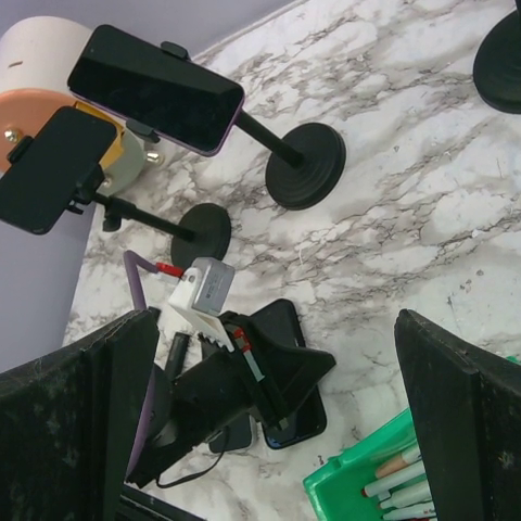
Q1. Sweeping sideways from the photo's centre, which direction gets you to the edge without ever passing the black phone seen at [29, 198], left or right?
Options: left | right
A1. right

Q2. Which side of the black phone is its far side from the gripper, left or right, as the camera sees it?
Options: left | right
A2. left

